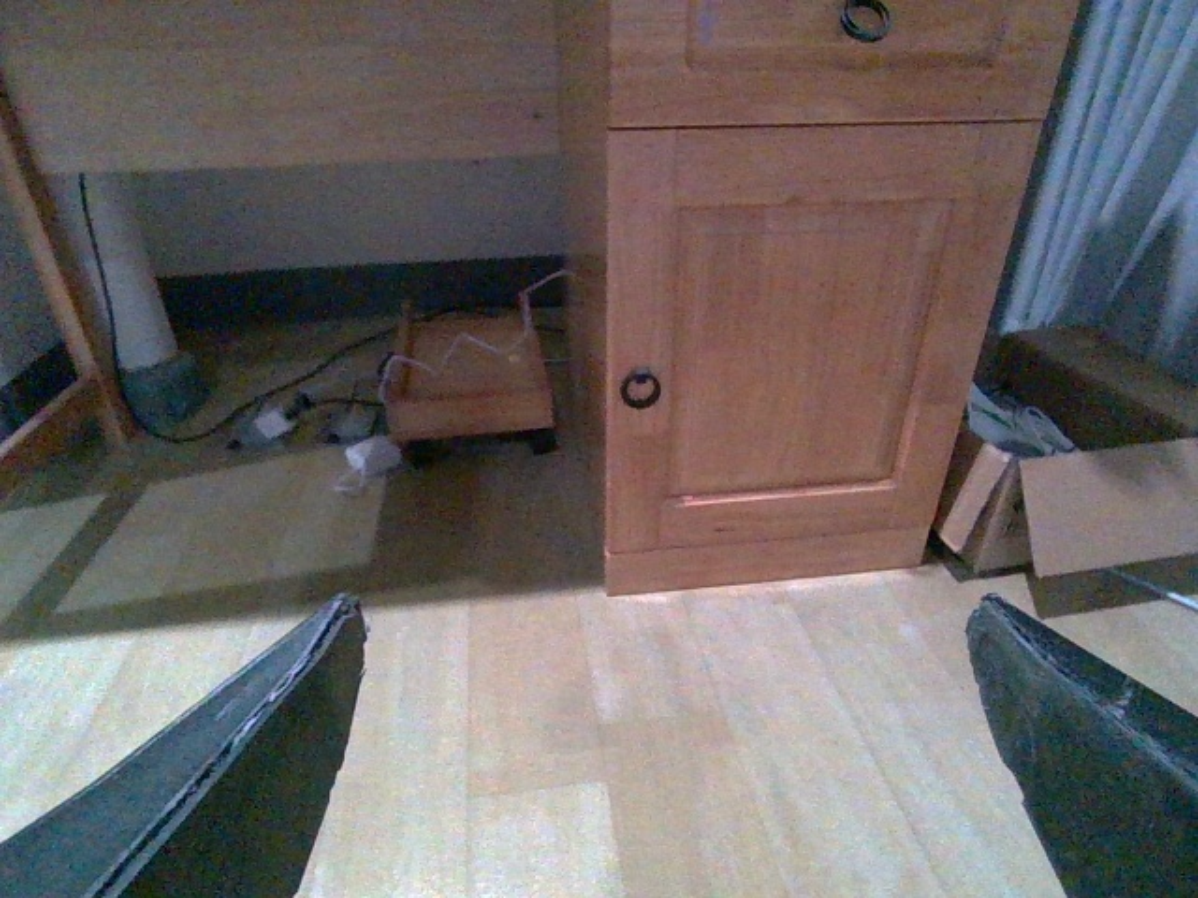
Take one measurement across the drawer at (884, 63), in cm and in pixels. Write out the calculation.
Real span ≈ 40.5 cm
Edge pixels: (613, 63), (1060, 63)
Span in pixels = 1060 − 613 = 447 px
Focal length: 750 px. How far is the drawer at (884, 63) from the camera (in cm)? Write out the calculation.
Depth = focal length × real span ÷ span in pixels = 750 × 40.5 ÷ 447 = 68.0 cm
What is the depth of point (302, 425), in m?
1.326
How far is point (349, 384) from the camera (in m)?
1.486
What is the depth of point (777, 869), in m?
0.626
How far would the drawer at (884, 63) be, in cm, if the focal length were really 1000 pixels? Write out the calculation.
Depth = focal length × real span ÷ span in pixels = 1000 × 40.5 ÷ 447 = 90.6 cm
